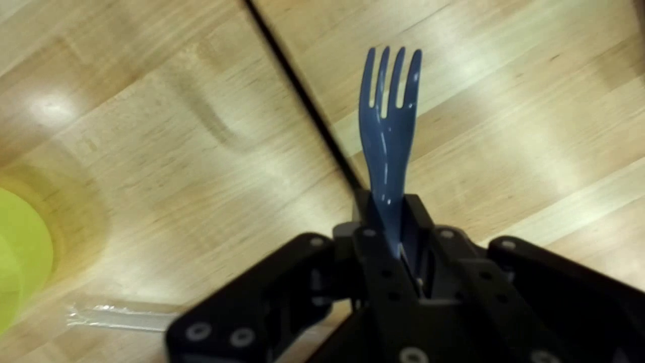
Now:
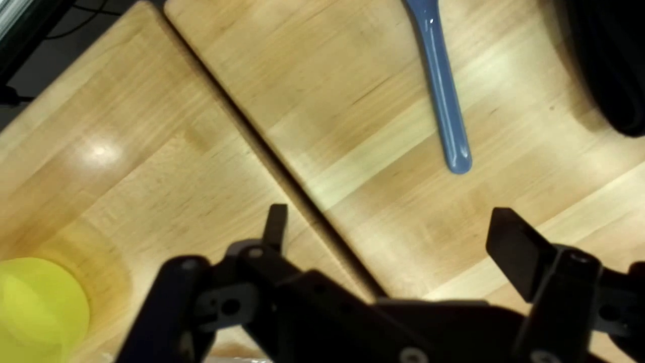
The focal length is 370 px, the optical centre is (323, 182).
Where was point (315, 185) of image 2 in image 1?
[343, 127]
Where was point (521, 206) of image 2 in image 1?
[562, 170]
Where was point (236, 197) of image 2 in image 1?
[250, 131]
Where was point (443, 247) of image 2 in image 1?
[477, 207]
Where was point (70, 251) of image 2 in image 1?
[35, 180]
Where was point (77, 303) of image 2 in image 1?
[40, 242]
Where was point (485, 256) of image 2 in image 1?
[520, 220]
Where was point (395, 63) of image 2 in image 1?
out of view
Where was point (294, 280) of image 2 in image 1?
on the gripper
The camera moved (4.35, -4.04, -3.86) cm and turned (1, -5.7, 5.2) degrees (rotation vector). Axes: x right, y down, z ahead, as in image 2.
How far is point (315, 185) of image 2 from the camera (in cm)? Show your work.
Same point in image 1: (343, 127)
Lens distortion: small
With the camera's turn undone = (343, 127) rotated by (-1, 5.7, -5.2) degrees = (375, 130)
Disparity in x = 375 - 315 = 60 px
Pixels from centre = 375 - 323 = 52 px
Depth = (focal length · move right - pixels from centre · move ahead) / disparity = (370 · 4.35 - 52 · (-3.86)) / 60 = (1609.5 - (-200.72)) / 60 = 1810.22 / 60 = 30.2 cm
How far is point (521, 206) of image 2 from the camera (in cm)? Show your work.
Same point in image 1: (562, 170)
Lens distortion: small
With the camera's turn undone = (562, 170) rotated by (-1, 5.7, -5.2) degrees = (616, 151)
Disparity in x = 616 - 521 = 95 px
Pixels from centre = 616 - 323 = 293 px
Depth = (focal length · move right - pixels from centre · move ahead) / disparity = (370 · 4.35 - 293 · (-3.86)) / 95 = (1609.5 - (-1130.98)) / 95 = 2740.48 / 95 = 28.8 cm
